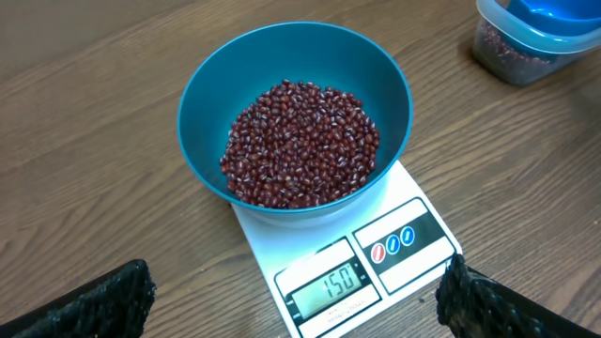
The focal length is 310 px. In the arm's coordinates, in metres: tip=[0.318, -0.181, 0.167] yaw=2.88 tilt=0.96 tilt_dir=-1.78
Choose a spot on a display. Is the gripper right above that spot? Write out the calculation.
Display: at (336, 283)
Going straight down, the gripper lands at: (315, 313)
Offset right in the picture ≈ 0.017 m
Offset up in the picture ≈ 0.022 m
Picture right, in the arm's axes = (cos(yaw), sin(yaw)) = (cos(2.88), sin(2.88)) = (-0.966, 0.259)
Picture up, in the arm's axes = (-sin(yaw), cos(yaw)) = (-0.259, -0.966)
Move = offset right × picture right + offset up × picture up = 0.017 × (-0.966, 0.259) + 0.022 × (-0.259, -0.966) = (-0.022, -0.017) m
Goal = tip + move = (0.318, -0.181) + (-0.022, -0.017) = (0.296, -0.198) m
Distance to move = √((-0.022)² + (-0.017)²) = 0.028 m
Lined up (within 0.02 m)? 0.028 ≥ 0.02, so no
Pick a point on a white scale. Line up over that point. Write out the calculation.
White scale: at (345, 266)
Going straight down, the gripper lands at: (315, 313)
Offset right in the picture ≈ 0.025 m
Offset up in the picture ≈ 0.036 m
Picture right, in the arm's axes = (cos(yaw), sin(yaw)) = (cos(2.88), sin(2.88)) = (-0.966, 0.259)
Picture up, in the arm's axes = (-sin(yaw), cos(yaw)) = (-0.259, -0.966)
Move = offset right × picture right + offset up × picture up = 0.025 × (-0.966, 0.259) + 0.036 × (-0.259, -0.966) = (-0.033, -0.028) m
Goal = tip + move = (0.318, -0.181) + (-0.033, -0.028) = (0.285, -0.209) m
Distance to move = √((-0.033)² + (-0.028)²) = 0.043 m
Lined up to begin with (within 0.02 m)? 0.043 ≥ 0.02, so no
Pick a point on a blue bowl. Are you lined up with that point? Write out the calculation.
Blue bowl: at (314, 52)
Going straight down, the gripper lands at: (315, 313)
Offset right in the picture ≈ 0.003 m
Offset up in the picture ≈ 0.205 m
Picture right, in the arm's axes = (cos(yaw), sin(yaw)) = (cos(2.88), sin(2.88)) = (-0.966, 0.259)
Picture up, in the arm's axes = (-sin(yaw), cos(yaw)) = (-0.259, -0.966)
Move = offset right × picture right + offset up × picture up = 0.003 × (-0.966, 0.259) + 0.205 × (-0.259, -0.966) = (-0.056, -0.197) m
Goal = tip + move = (0.318, -0.181) + (-0.056, -0.197) = (0.262, -0.378) m
Distance to move = √((-0.056)² + (-0.197)²) = 0.205 m
Lined up (within 0.02 m)? 0.205 ≥ 0.02, so no
